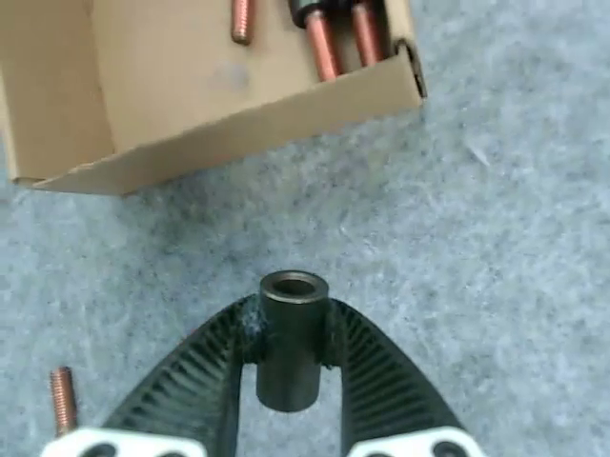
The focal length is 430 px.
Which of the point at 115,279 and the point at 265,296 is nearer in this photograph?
the point at 265,296

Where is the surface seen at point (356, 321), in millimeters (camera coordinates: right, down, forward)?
(11, 25, 116)

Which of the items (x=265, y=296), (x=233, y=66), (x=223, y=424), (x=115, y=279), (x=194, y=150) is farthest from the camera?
(x=115, y=279)

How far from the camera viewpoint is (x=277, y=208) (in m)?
0.18

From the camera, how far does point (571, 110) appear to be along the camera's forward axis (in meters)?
0.14

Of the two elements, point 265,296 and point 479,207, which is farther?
point 479,207

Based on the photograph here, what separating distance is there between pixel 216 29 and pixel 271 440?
17.7cm

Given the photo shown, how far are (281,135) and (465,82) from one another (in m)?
0.07

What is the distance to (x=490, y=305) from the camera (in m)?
0.15

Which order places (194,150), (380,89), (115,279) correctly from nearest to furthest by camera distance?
(380,89) → (194,150) → (115,279)

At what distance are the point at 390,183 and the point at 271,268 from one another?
61mm

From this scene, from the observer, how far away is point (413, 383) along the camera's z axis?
9.2 centimetres

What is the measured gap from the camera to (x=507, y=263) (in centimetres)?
15.0

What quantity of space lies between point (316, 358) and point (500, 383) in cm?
7.6

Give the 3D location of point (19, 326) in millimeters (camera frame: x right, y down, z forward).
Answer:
(-160, 52, 232)

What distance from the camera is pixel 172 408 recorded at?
0.270ft

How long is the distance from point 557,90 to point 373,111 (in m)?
0.06

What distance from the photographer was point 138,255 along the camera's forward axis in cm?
20.4

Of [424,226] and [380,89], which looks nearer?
[380,89]

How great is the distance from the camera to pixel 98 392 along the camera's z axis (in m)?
0.21

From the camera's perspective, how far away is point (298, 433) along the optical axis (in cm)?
17.7

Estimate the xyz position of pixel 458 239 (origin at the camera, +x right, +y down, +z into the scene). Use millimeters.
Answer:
(52, 4, 156)

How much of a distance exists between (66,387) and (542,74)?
9.77 inches
